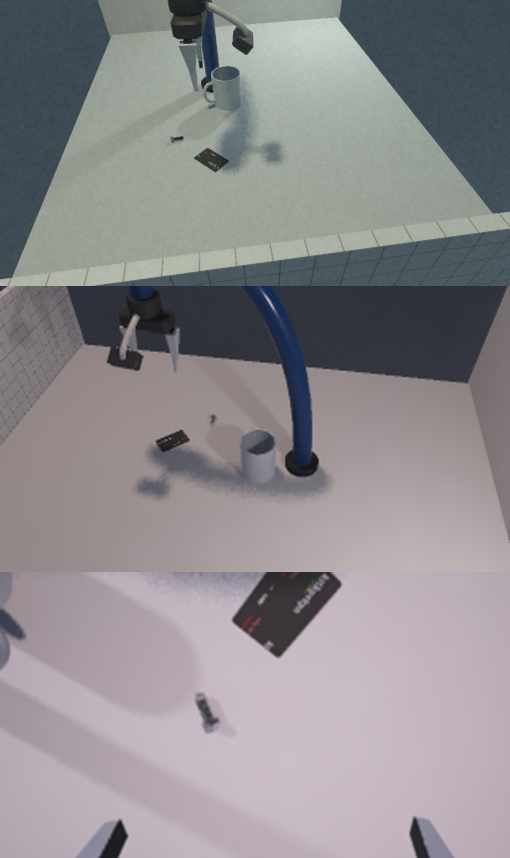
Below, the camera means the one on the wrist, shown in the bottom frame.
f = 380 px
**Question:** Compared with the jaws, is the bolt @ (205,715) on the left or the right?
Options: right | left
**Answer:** left

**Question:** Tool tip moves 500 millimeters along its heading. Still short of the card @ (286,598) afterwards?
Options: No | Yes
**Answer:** No

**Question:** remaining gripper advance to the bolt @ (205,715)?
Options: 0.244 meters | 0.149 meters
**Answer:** 0.244 meters

